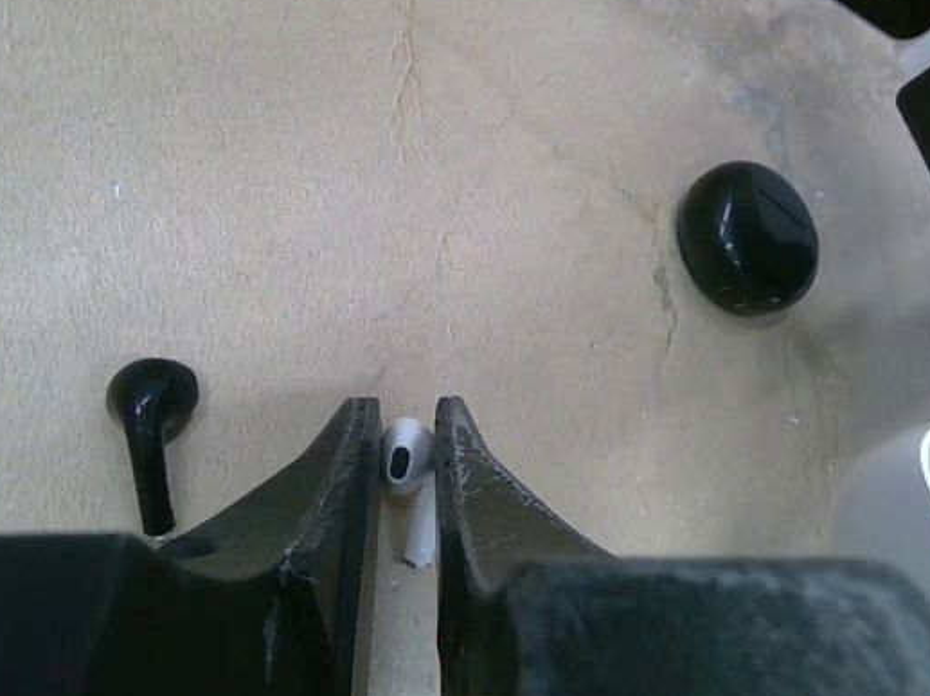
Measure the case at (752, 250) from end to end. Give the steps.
Physical size: about 4.8 cm
Edge pixels: (712, 169), (781, 307)
Apparent size = sqrt((781 - 712)^2 + (307 - 169)^2) = 154 px
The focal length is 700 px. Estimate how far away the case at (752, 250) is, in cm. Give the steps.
Distance = focal length * physical size / apparent size = 700 * 4.8 / 154 = 21.8 cm
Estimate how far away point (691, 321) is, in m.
0.215
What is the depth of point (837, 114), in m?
0.290
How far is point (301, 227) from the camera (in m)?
0.165
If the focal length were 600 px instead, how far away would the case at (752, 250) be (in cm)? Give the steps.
Distance = focal length * physical size / apparent size = 600 * 4.8 / 154 = 18.7 cm
